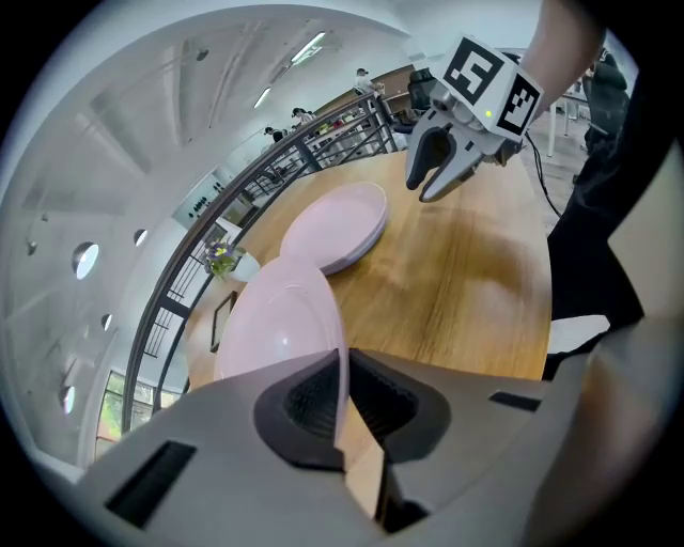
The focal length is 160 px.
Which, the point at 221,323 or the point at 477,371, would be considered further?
the point at 221,323

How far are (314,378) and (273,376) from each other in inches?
0.83

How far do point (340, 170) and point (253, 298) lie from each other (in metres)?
0.60

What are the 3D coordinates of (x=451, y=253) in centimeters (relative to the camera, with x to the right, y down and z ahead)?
(15.1, -2.6, 19.8)

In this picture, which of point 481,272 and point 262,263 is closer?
point 481,272

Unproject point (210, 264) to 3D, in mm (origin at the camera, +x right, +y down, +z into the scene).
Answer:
(-313, -19, 318)

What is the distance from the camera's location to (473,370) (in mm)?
120

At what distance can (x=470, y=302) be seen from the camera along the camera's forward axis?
156mm

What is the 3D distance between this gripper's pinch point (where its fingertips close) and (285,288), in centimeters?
9.2

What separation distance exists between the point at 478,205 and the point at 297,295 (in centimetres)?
30.7

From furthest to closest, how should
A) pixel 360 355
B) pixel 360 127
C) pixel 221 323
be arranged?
1. pixel 360 127
2. pixel 221 323
3. pixel 360 355

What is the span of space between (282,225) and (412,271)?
0.46m

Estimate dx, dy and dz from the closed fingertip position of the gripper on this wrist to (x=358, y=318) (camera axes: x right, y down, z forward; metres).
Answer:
(0.014, 0.010, 0.105)

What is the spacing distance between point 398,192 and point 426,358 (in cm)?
32.3

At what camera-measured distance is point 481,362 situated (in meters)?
0.12

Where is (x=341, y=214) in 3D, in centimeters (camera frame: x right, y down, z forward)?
(-0.2, -13.6, 36.1)

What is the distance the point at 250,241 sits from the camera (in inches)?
24.26

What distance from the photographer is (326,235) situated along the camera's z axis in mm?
345

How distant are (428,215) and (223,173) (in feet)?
20.70

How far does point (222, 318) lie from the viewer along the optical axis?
0.38m

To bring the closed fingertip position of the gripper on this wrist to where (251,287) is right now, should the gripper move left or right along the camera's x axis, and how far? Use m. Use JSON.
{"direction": "left", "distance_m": 0.127}

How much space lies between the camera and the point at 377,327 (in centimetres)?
19.6

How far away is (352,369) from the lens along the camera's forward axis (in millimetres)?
94

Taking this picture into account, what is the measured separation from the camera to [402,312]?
191mm

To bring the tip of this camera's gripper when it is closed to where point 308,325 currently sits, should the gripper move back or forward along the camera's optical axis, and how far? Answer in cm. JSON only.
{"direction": "forward", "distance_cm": 3.2}

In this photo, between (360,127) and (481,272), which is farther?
(360,127)

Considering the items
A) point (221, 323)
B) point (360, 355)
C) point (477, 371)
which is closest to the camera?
point (360, 355)
